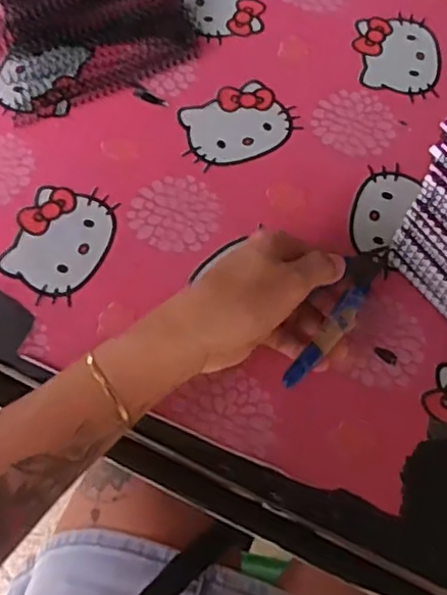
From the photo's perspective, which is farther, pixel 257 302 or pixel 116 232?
pixel 116 232

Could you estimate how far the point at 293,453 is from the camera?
0.431m

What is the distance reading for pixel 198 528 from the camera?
1.945ft

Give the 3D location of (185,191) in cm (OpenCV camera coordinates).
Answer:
(-2.8, -8.4, 49.5)

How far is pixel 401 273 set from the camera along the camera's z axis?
458 millimetres

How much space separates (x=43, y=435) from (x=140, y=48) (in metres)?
0.333

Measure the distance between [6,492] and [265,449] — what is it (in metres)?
0.154

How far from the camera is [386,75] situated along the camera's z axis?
51.7 cm

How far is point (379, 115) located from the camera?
50.3 centimetres

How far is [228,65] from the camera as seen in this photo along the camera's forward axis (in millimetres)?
529

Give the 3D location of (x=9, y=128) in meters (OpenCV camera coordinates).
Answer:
(-0.170, -0.139, 0.522)

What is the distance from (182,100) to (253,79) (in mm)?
63

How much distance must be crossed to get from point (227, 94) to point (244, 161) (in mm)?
65

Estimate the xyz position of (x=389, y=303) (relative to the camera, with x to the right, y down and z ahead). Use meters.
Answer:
(0.119, 0.002, 0.453)

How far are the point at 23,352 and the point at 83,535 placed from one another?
22.4 cm

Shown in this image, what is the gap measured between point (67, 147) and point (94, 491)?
312mm

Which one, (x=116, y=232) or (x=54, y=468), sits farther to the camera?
(x=116, y=232)

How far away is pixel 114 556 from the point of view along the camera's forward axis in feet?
1.921

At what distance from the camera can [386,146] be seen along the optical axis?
49.3 centimetres

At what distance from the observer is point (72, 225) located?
19.28 inches
